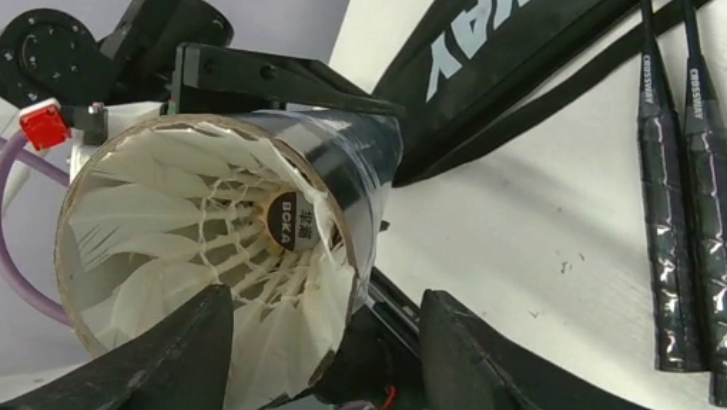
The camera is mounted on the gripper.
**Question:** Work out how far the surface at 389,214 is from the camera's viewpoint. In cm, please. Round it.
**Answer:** About 60 centimetres from the camera.

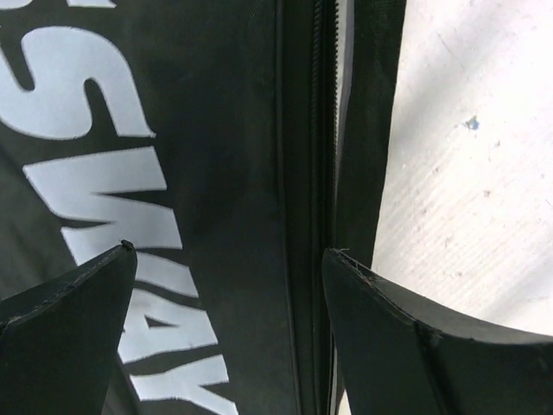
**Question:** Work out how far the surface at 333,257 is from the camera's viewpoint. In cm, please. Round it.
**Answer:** About 13 centimetres from the camera.

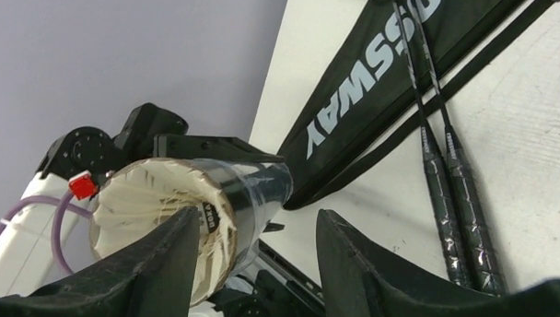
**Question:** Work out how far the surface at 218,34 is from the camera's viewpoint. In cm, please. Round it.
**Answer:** About 73 centimetres from the camera.

